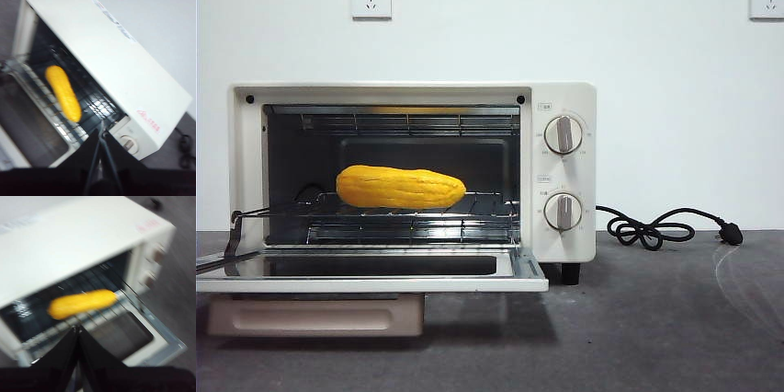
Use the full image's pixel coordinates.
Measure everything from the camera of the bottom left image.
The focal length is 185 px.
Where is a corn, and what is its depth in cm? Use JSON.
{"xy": [82, 303], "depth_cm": 34.9}
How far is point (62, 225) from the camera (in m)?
0.365
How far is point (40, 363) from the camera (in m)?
0.081
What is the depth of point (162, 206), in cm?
72.4
